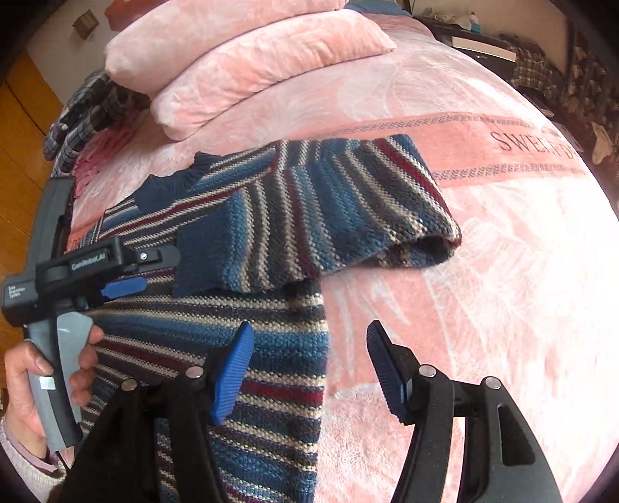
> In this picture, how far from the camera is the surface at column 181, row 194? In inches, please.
Around 12.1 in
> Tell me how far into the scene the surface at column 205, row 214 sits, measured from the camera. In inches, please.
Around 10.5 in
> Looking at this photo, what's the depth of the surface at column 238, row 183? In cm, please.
Around 27.6 cm
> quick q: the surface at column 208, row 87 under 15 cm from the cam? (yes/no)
No
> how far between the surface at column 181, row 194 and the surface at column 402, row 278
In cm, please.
Around 31.6 cm
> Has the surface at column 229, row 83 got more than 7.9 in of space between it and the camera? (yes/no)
Yes
